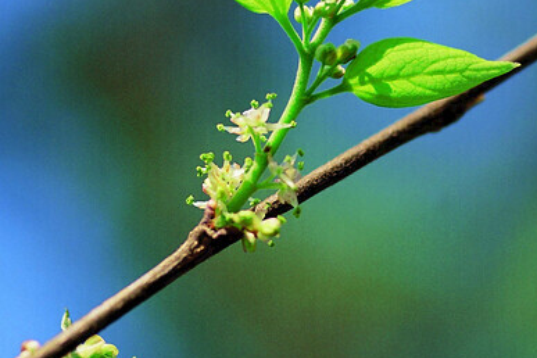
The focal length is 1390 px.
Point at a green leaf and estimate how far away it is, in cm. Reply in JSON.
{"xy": [416, 71], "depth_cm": 14.9}
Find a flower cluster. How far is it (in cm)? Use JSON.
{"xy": [250, 176], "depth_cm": 14.7}
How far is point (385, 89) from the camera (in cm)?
15.0
